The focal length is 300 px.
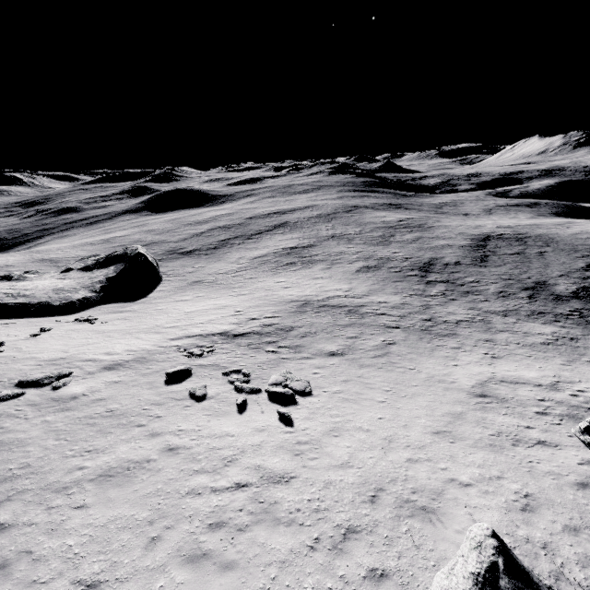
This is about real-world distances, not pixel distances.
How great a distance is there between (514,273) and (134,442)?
41505 millimetres

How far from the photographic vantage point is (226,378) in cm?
1551

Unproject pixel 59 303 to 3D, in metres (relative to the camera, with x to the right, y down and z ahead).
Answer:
(-24.18, 0.90, 30.28)

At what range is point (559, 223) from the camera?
58750 mm

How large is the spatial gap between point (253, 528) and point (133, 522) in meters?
3.10

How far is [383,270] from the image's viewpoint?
125ft

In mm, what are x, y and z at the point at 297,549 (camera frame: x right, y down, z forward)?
(55, 6079, 7035)

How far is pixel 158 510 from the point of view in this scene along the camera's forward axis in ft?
26.0

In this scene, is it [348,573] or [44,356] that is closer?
[348,573]

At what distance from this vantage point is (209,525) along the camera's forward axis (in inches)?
297

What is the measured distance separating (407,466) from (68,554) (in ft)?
31.2

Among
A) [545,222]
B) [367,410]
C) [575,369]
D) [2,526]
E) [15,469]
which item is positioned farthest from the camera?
[545,222]

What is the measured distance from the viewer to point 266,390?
14.0 metres

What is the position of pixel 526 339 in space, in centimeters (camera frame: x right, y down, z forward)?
(1760, 339, 2239)

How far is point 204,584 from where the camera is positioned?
6.31 m

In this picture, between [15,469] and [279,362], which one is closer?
[15,469]

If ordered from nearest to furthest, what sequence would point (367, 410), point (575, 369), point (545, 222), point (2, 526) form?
point (2, 526) → point (367, 410) → point (575, 369) → point (545, 222)

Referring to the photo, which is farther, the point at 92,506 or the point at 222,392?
the point at 222,392

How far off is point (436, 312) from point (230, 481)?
23.2 metres

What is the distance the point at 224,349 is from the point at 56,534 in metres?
12.2

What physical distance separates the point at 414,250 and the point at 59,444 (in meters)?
45.7

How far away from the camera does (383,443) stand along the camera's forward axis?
10.9 meters

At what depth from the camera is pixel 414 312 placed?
2625 cm
